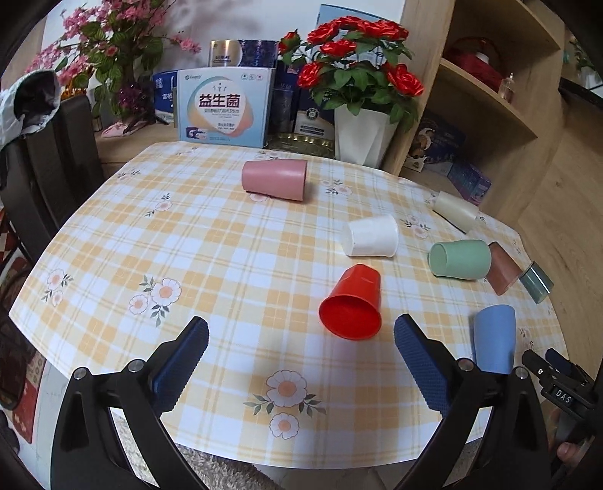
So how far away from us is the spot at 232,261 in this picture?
The spot at 232,261 sits about 28.5 centimeters away.
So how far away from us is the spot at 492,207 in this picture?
The spot at 492,207 sits about 57.4 centimeters away.
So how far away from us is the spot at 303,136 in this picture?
The spot at 303,136 sits about 68.9 centimeters away.
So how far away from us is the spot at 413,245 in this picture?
The spot at 413,245 sits about 37.4 centimeters away.
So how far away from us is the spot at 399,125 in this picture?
The spot at 399,125 sits about 47.0 centimeters away.
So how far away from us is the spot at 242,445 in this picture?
The spot at 242,445 sits about 14.5 centimeters away.
